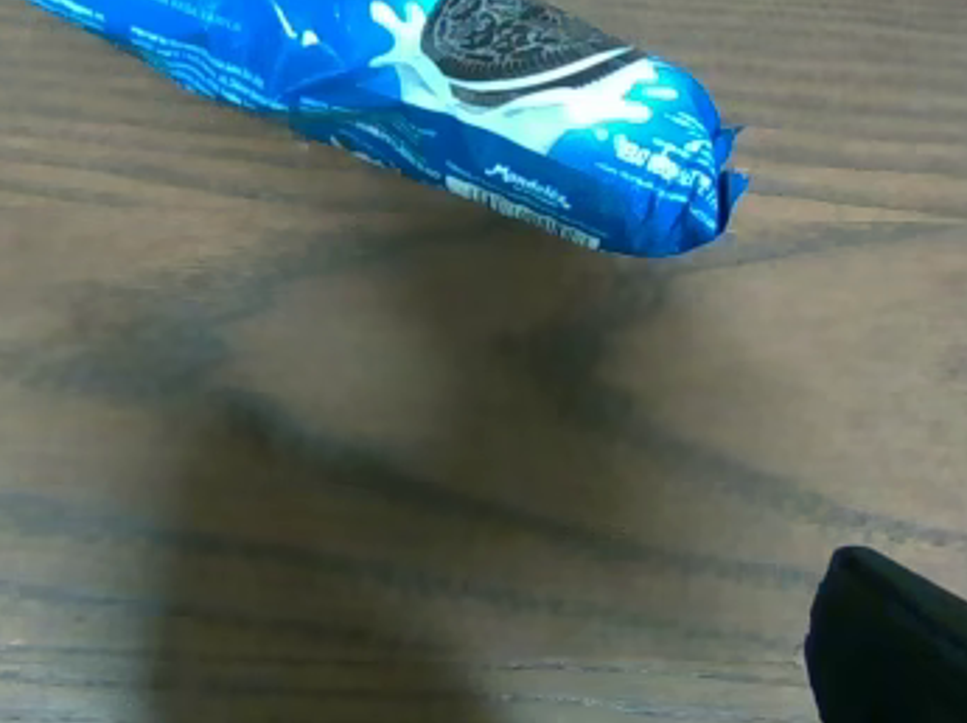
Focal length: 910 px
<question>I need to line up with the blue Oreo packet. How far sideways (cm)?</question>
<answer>About 1.5 centimetres left.</answer>
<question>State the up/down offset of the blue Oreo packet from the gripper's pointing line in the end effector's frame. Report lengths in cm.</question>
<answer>The blue Oreo packet is 3.5 centimetres up.</answer>
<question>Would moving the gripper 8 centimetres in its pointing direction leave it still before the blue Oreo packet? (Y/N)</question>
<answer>Y.</answer>
